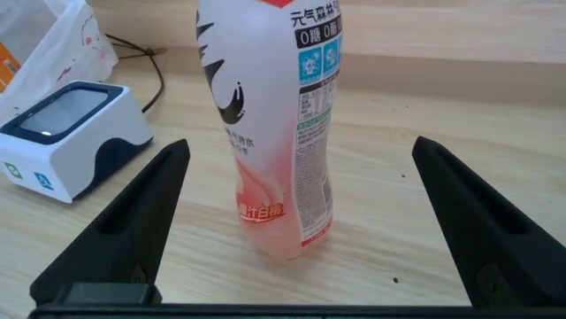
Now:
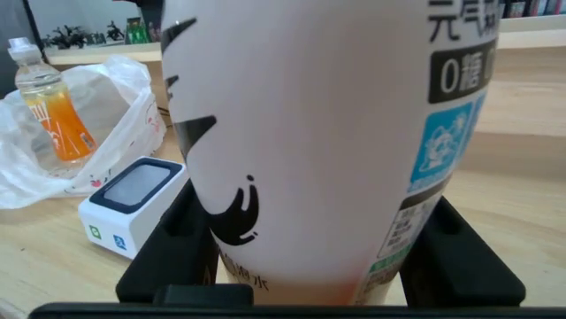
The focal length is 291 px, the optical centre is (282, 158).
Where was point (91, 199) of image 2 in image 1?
[2, 130]
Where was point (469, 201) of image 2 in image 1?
[466, 129]
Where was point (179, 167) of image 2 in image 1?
[119, 89]
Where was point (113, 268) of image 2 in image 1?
[39, 212]
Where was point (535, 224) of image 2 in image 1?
[539, 151]
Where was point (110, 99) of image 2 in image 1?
[40, 19]
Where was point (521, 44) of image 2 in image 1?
out of view
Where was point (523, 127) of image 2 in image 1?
[526, 50]
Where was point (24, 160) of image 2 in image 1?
out of view
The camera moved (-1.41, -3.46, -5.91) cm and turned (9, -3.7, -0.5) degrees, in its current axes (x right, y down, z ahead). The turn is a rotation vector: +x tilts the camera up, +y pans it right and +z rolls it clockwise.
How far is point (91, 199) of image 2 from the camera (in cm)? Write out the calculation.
In image 1: (2, 130)
Lens distortion: small
Without the rotation = (2, 130) rotated by (-9, 3.7, 0.5) degrees = (37, 174)
Parallax in x = 37 - 91 = -54 px
Pixels from centre = 37 - 282 = -245 px
Depth = (focal length × move right - pixels from centre × move ahead) / parallax = (291 × (-1.41) - (-245) × (-5.91)) / (-54) = (-410.31 - 1447.95) / (-54) = -1858.26 / (-54) = 34.4 cm
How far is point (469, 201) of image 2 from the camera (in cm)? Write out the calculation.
In image 1: (466, 129)
Lens distortion: small
Without the rotation = (466, 129) rotated by (-9, 3.7, 0.5) degrees = (493, 176)
Parallax in y = 176 - 201 = -25 px
Pixels from centre = 176 - 158 = 18 px
Depth = (focal length × move down - pixels from centre × move ahead) / parallax = (291 × (-3.46) - 18 × (-5.91)) / (-25) = (-1006.86 - (-106.38)) / (-25) = -900.48 / (-25) = 36.0 cm
